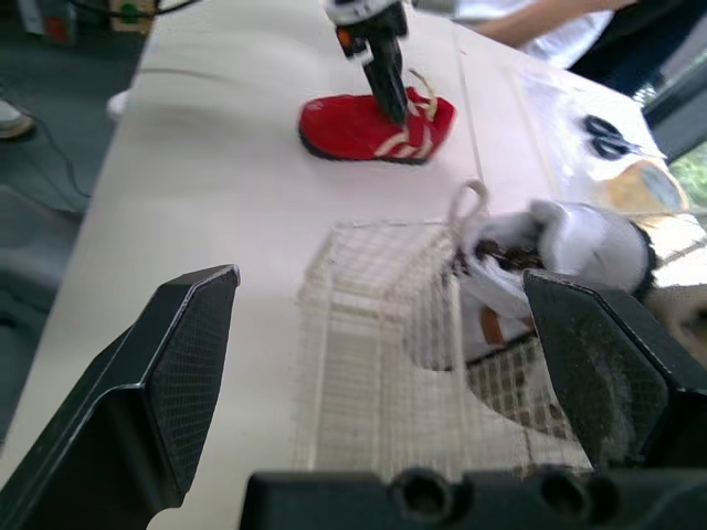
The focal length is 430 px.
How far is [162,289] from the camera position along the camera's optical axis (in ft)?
0.250

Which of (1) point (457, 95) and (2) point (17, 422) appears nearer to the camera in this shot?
(2) point (17, 422)

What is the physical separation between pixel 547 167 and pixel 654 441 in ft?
1.745

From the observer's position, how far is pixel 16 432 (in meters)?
0.237

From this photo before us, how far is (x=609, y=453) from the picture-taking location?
0.070 meters

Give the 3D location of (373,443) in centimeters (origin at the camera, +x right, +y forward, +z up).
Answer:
(1.3, 29.6, -12.5)

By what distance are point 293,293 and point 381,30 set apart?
0.774 feet

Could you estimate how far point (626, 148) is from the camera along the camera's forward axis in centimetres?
61.4

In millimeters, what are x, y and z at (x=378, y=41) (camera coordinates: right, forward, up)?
(20, 371, 195)

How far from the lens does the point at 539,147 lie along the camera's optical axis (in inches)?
21.64

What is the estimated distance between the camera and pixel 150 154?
35.3cm

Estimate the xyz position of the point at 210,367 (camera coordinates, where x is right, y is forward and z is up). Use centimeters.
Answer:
(-2.8, 8.1, -2.0)

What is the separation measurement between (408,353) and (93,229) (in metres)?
0.254

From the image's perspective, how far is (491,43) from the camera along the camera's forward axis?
0.666 m

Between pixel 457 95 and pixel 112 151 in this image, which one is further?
pixel 457 95

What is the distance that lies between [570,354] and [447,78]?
0.555 m

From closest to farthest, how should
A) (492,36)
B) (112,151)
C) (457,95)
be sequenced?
1. (112,151)
2. (457,95)
3. (492,36)

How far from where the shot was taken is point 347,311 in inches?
13.41

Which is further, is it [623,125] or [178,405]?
[623,125]

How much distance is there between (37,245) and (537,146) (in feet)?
1.965

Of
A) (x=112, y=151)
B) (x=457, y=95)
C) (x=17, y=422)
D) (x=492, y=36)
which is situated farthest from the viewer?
(x=492, y=36)

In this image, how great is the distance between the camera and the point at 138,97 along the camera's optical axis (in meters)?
0.378

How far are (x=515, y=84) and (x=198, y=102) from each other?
45.2 centimetres
